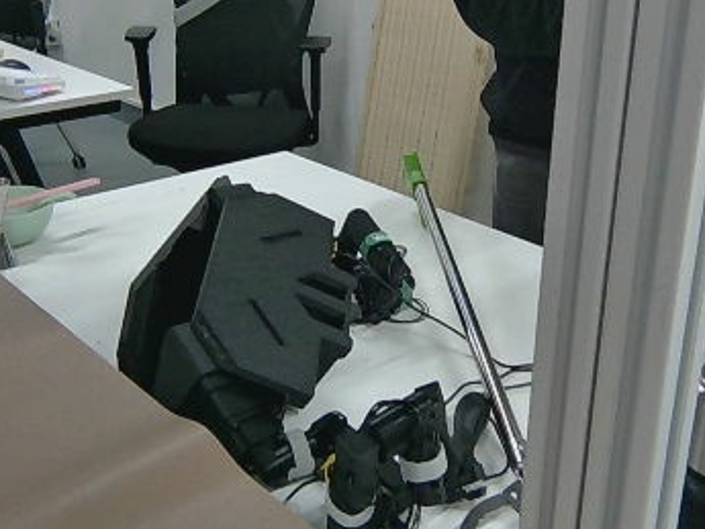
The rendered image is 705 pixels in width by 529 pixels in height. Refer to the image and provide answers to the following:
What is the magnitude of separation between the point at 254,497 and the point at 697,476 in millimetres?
282

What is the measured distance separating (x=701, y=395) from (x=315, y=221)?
495mm

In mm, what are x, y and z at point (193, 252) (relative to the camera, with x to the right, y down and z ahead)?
(-151, -12, 905)

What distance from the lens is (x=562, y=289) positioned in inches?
14.69

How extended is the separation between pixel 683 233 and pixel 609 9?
0.288ft

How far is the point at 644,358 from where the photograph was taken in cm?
36.1

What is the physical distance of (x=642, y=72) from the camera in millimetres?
317

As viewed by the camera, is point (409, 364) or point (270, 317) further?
point (409, 364)

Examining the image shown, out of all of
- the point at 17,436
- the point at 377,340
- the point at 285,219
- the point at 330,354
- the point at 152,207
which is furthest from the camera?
the point at 152,207

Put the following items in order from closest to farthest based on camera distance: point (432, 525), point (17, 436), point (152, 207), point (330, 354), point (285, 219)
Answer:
point (17, 436) → point (432, 525) → point (330, 354) → point (285, 219) → point (152, 207)

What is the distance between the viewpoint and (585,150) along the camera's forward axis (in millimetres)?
345

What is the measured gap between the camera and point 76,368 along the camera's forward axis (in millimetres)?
784

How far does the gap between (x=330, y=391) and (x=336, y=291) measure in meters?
0.098

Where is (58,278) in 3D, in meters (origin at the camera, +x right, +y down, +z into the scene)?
(-0.350, 0.016, 1.144)

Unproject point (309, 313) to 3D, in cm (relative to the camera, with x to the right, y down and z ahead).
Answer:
(-3.9, 4.5, 87.8)

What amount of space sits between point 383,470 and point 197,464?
148mm

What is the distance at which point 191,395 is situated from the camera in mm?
768

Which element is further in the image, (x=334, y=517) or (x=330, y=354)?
(x=330, y=354)

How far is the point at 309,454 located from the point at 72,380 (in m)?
0.200

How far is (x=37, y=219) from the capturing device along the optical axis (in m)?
1.243

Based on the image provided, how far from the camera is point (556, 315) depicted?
1.247ft

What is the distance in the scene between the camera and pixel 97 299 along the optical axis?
1096 mm

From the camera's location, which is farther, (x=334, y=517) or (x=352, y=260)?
(x=352, y=260)
